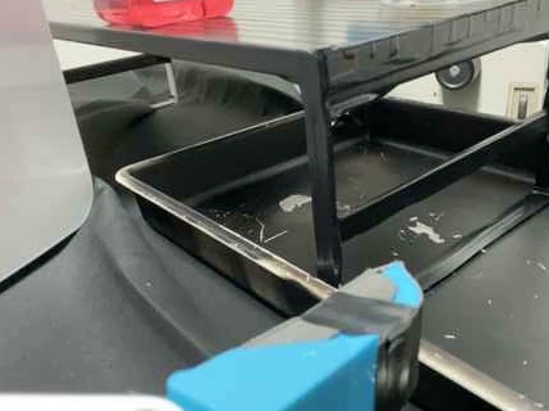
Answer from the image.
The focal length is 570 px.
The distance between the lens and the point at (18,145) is 37.1 cm.
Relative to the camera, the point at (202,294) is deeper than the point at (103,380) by 6.6 cm.
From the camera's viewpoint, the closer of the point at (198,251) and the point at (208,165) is the point at (198,251).
